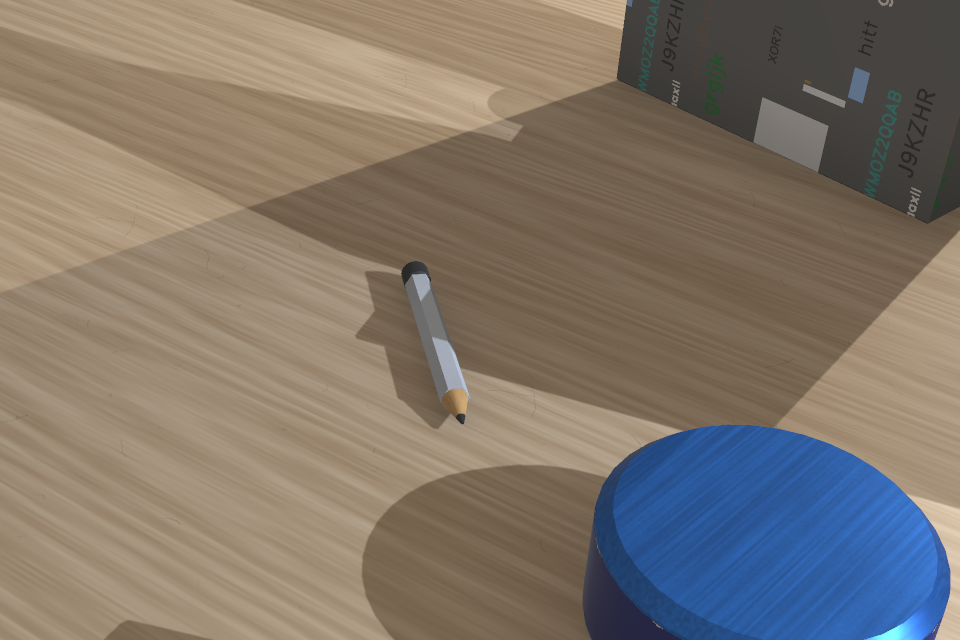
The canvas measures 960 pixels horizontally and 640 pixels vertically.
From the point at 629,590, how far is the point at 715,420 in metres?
0.119

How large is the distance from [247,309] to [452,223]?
9.4cm

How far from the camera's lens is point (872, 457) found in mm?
401

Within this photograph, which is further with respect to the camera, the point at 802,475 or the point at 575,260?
the point at 575,260

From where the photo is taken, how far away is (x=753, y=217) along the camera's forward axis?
522 mm

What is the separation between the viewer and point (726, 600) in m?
0.298

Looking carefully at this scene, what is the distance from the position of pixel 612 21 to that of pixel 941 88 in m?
0.225

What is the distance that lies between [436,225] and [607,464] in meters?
0.145

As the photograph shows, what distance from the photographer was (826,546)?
31.5 centimetres

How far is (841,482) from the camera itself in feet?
1.098

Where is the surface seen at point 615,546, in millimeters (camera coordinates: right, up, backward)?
(32, -53, -312)

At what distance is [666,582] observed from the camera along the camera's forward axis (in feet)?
0.988

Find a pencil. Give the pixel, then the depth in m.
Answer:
(436,340), 0.422 m

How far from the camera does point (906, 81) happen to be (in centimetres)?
51.2

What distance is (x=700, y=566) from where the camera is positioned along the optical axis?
306mm

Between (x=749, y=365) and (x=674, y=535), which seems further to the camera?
(x=749, y=365)

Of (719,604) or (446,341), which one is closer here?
(719,604)

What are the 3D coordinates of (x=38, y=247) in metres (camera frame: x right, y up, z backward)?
(-0.155, 0.025, -0.468)
